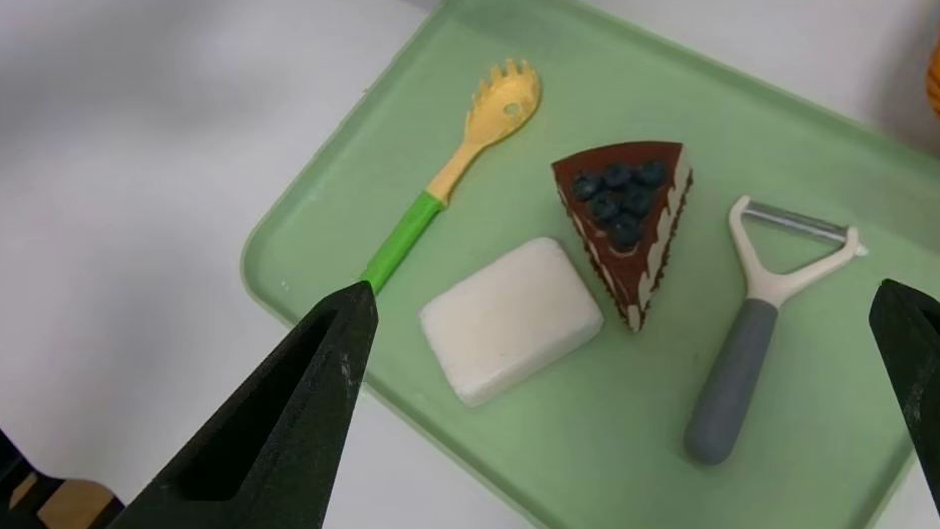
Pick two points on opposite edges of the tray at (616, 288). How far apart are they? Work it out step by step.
Real size ≈ 27.1 cm
Opposite edges: (494, 490), (747, 75)
Size in the image = sqrt((747 - 494)^2 + (490 - 75)^2) = 486 px
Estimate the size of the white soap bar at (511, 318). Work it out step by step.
Real size ≈ 8.4 cm
Opposite edges: (439, 362), (579, 278)
Size in the image = sqrt((579 - 439)^2 + (362 - 278)^2) = 163 px
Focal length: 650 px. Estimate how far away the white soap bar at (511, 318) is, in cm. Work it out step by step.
Distance from the camera = focal length * real size / size in the image = 650 * 8.4 / 163 = 33.5 cm
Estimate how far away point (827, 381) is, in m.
0.319
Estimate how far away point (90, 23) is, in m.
0.526
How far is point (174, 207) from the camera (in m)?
0.446
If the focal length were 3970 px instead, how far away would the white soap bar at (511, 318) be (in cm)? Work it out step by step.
Distance from the camera = focal length * real size / size in the image = 3970 * 8.4 / 163 = 204.6 cm
